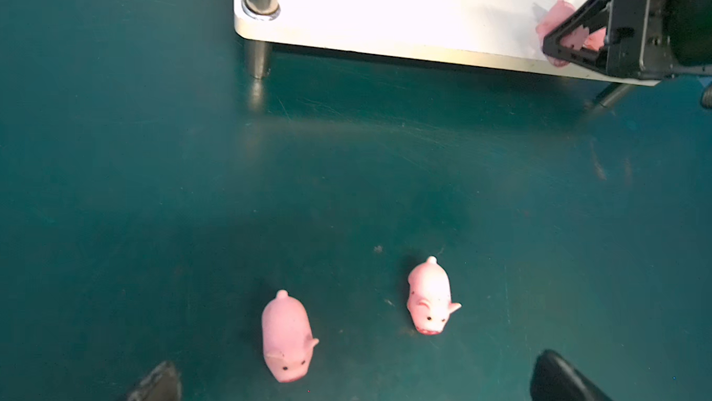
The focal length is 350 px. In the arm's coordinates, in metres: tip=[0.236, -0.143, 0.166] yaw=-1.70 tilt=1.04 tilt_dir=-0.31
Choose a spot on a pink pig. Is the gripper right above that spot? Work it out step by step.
Pink pig: at (288, 343)
Spot straight below the gripper: (277, 387)
Error right in the picture ≈ 0.002 m
Error up in the picture ≈ 0.020 m
Picture right, in the arm's axes = (cos(yaw), sin(yaw)) = (cos(-1.70), sin(-1.70)) = (-0.129, -0.992)
Picture up, in the arm's axes = (-sin(yaw), cos(yaw)) = (0.992, -0.129)
Move = error right * picture right + error up * picture up = 0.002 * (-0.129, -0.992) + 0.020 * (0.992, -0.129) = (0.020, -0.005) m
Goal = tip + move = (0.236, -0.143) + (0.020, -0.005) = (0.256, -0.148) m
Distance to move = sqrt(0.020^2 + (-0.005)^2) = 0.021 m
Lined up (within 0.02 m)? 0.021 >= 0.02, so no
